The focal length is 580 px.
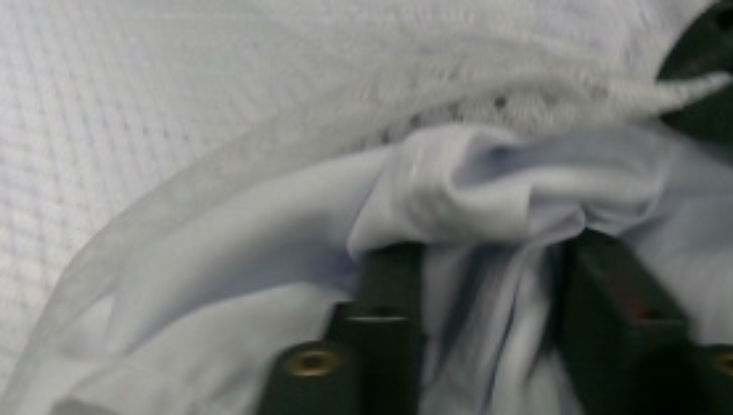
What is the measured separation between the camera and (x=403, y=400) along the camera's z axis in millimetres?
69

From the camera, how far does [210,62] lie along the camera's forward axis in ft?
0.659

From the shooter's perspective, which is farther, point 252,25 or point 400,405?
point 252,25

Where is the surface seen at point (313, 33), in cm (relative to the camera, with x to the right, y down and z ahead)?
(-1.7, -5.9, 20.3)

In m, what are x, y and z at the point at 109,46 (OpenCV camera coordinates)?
(-0.084, -0.053, 0.204)

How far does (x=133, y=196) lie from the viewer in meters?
0.187

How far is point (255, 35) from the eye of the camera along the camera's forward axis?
8.01 inches

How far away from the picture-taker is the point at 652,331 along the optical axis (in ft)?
0.203

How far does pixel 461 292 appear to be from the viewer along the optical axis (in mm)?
88

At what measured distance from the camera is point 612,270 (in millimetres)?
74

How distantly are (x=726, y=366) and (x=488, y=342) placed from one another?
0.035 metres

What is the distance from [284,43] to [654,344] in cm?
16.8

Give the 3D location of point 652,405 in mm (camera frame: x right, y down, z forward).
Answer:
(33, 23, 62)

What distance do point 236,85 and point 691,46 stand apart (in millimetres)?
149

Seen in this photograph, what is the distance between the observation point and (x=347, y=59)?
0.199 metres

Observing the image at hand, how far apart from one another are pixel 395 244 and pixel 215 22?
14.5cm

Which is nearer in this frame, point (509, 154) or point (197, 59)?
point (509, 154)

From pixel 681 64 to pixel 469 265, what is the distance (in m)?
0.043

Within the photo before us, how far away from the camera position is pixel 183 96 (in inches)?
7.76

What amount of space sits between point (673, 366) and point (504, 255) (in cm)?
3.1

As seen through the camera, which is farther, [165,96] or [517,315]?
[165,96]
